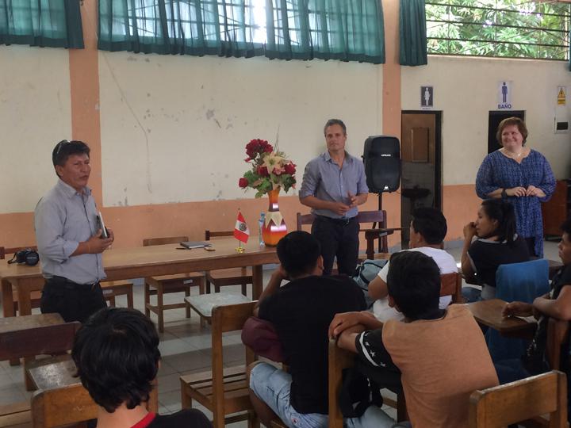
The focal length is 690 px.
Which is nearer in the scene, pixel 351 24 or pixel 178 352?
pixel 178 352

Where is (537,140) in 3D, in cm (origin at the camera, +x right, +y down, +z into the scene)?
(356, -104, 970)

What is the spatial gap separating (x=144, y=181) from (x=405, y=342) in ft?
17.5

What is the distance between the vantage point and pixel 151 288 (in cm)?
626

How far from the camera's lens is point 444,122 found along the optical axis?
895 centimetres

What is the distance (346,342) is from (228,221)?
532 cm

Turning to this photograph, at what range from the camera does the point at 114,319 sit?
4.92 ft

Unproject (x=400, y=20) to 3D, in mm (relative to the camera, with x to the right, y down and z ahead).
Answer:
(1402, -2373, 8398)

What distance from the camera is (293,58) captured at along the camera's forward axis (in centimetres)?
765

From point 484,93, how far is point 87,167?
7.02 m

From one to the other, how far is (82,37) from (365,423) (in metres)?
5.26

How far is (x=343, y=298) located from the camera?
8.59 feet

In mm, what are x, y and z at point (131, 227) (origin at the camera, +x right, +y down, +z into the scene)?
(-1579, 142, 7027)

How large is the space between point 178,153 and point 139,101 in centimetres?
67

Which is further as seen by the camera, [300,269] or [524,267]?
[524,267]

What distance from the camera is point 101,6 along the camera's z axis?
661 cm

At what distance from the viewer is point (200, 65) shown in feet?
23.7

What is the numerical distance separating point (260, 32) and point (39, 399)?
611 centimetres

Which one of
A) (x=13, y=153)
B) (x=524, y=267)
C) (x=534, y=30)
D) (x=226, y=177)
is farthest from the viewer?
(x=534, y=30)

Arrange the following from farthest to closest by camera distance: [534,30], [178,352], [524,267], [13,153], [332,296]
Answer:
[534,30] > [13,153] > [178,352] > [524,267] > [332,296]

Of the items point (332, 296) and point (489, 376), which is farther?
point (332, 296)

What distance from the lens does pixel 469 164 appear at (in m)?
9.25

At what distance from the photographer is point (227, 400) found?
2900 mm
